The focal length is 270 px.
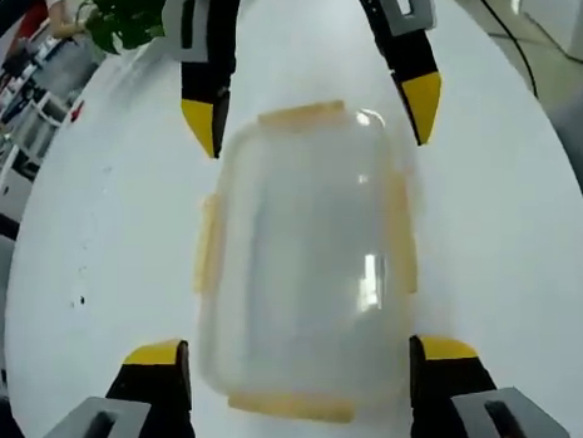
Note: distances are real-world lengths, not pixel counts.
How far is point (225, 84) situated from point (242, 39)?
1.167 feet

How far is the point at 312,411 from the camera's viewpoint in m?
0.156

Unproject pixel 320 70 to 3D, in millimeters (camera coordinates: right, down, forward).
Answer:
(34, -179, 285)

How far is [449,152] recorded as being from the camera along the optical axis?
0.655ft

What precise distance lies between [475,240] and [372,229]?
8.4cm

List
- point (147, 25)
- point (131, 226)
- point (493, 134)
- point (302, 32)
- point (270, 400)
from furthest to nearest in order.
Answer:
point (147, 25), point (302, 32), point (131, 226), point (493, 134), point (270, 400)

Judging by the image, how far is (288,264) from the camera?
0.676 ft

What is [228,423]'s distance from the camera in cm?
16.6

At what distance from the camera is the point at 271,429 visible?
0.514 ft

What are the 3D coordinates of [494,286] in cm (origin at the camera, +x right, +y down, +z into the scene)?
(14.9, 5.0, 15.0)

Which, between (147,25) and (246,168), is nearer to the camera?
(246,168)

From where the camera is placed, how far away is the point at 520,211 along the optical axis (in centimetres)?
16.0

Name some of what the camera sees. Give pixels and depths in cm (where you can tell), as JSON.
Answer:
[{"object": "black cable", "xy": [505, 28]}, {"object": "clear plastic container", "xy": [305, 255]}, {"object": "white table", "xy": [117, 230], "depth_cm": 28.8}, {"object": "green plant", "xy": [122, 9]}]

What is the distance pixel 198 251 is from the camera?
0.775ft

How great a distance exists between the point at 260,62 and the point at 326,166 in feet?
0.710

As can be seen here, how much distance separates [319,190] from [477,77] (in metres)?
0.236

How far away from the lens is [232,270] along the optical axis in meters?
0.218

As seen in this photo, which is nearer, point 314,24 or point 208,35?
point 208,35
